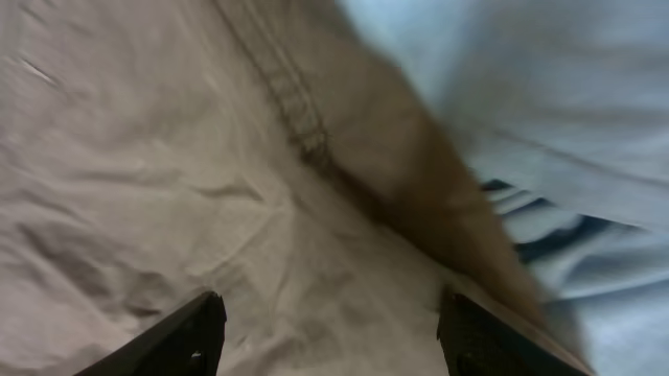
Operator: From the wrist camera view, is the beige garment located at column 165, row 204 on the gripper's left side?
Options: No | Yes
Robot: Yes
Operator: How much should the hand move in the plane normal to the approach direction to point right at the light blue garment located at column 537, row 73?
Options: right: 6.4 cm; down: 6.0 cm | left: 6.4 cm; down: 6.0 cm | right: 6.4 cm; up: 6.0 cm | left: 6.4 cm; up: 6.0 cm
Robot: right: 6.4 cm; up: 6.0 cm
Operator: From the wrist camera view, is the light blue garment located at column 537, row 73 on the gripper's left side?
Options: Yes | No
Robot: No
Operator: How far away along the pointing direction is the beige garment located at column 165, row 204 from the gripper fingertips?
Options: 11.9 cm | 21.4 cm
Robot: 11.9 cm
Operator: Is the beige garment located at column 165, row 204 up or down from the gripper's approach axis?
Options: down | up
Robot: down
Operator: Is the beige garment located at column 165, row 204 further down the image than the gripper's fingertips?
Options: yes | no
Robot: no
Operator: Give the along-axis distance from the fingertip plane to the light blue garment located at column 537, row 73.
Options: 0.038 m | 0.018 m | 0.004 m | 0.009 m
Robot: 0.038 m
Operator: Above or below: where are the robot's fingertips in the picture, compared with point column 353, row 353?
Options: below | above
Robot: above
